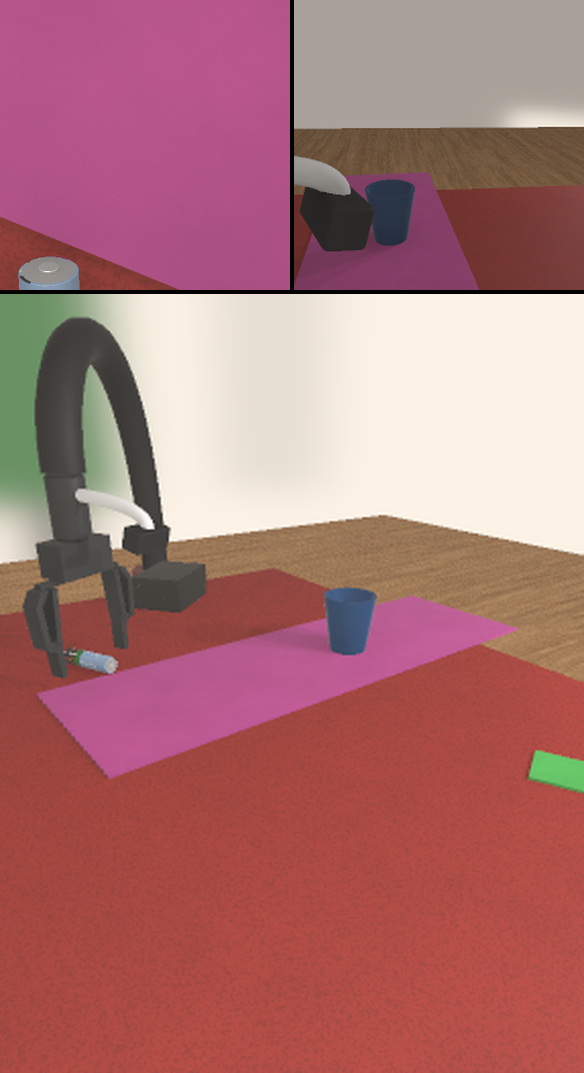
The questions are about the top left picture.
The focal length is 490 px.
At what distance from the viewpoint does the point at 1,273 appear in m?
0.18

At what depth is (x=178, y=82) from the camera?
165 mm

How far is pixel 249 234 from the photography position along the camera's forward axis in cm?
18.1

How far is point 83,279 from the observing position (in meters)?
0.18

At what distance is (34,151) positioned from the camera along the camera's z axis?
0.16 m
